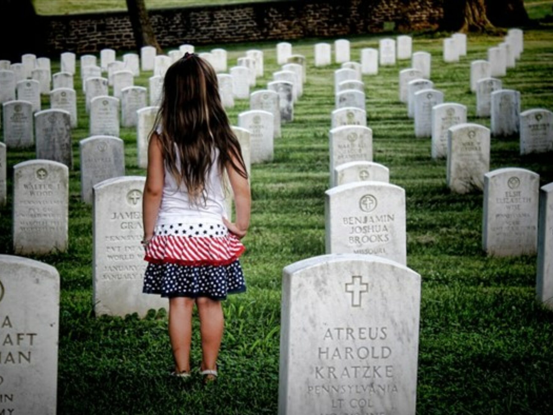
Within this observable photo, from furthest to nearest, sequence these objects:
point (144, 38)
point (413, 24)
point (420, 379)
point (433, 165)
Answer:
point (413, 24), point (144, 38), point (433, 165), point (420, 379)

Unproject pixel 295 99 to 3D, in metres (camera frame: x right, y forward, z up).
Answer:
(0.44, 25.94, 2.52)

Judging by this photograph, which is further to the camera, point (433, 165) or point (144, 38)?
point (144, 38)

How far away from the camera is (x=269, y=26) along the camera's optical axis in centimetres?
4375

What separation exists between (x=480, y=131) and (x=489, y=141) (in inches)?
48.1

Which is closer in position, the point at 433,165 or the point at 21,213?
the point at 21,213

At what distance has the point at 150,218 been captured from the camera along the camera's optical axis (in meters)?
6.89

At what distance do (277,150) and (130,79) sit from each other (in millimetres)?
8839

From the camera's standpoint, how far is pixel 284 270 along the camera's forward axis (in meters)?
6.21

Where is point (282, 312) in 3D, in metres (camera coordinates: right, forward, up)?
(0.03, 6.29, -0.60)

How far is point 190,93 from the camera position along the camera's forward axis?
6703 millimetres

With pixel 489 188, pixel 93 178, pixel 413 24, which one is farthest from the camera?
pixel 413 24

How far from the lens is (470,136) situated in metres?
14.4

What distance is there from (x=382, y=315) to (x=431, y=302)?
10.8 feet

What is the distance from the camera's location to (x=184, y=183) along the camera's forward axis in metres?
6.83

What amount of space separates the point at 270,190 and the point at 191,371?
7.85 meters

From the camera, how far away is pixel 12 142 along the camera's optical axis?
19641 millimetres

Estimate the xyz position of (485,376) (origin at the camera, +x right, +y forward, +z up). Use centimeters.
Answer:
(143, 760, -116)

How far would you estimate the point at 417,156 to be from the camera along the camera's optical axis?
714 inches

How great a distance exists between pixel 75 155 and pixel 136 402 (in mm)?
12391

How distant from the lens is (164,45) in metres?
42.8

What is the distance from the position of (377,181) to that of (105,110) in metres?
11.0

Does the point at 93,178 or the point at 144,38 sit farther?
the point at 144,38
